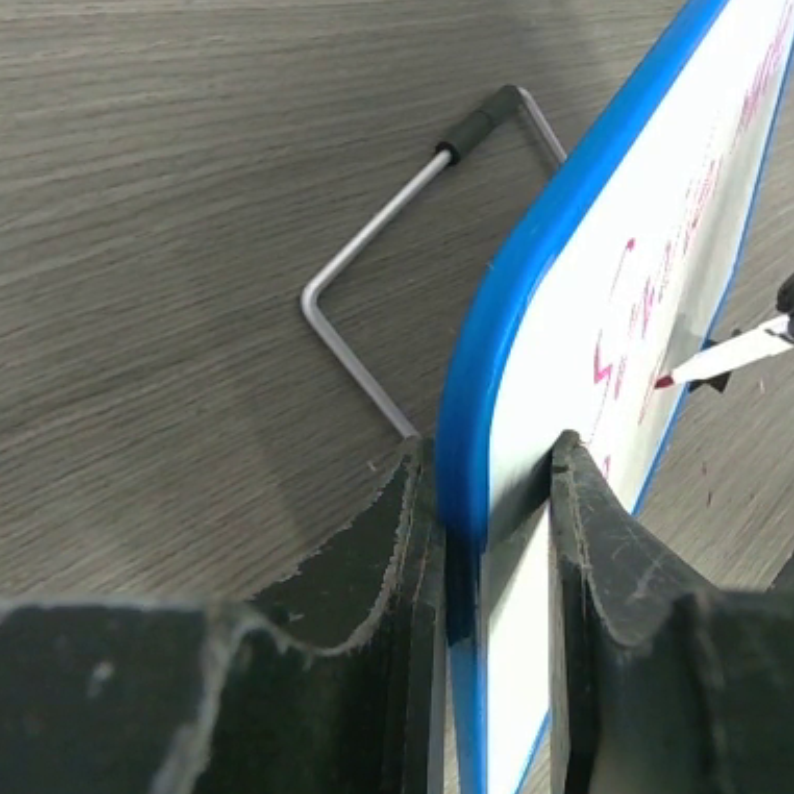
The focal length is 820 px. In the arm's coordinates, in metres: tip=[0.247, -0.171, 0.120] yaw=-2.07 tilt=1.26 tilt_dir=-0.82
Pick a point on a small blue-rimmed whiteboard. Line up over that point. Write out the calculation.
Small blue-rimmed whiteboard: at (605, 286)
Spot straight below the gripper: (214, 496)
Gap right in the image ≈ 0.002 m
Gap up in the image ≈ 0.027 m
Image right, in the arm's axes = (cos(yaw), sin(yaw)) = (cos(-2.07), sin(-2.07)) = (-0.479, -0.878)
Image up, in the arm's axes = (-sin(yaw), cos(yaw)) = (0.878, -0.479)
Move = gap right × image right + gap up × image up = 0.002 × (-0.479, -0.878) + 0.027 × (0.878, -0.479) = (0.023, -0.015) m
New position = tip + move = (0.247, -0.171) + (0.023, -0.015) = (0.270, -0.186) m
Distance to move = √(0.023² + (-0.015)²) = 0.027 m
Lined up before the move (within 0.02 m)? 0.027 ≥ 0.02, so no
